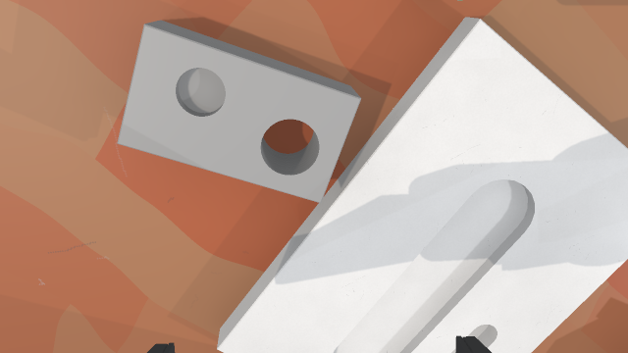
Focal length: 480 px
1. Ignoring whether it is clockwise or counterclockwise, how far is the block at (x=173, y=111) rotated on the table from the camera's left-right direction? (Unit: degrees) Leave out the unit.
20
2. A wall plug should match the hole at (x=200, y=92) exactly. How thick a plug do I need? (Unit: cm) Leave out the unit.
1.8
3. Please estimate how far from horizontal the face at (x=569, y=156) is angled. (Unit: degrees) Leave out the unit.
0
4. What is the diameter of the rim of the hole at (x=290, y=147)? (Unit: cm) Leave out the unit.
2.3
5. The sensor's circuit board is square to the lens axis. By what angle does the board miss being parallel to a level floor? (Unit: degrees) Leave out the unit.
21
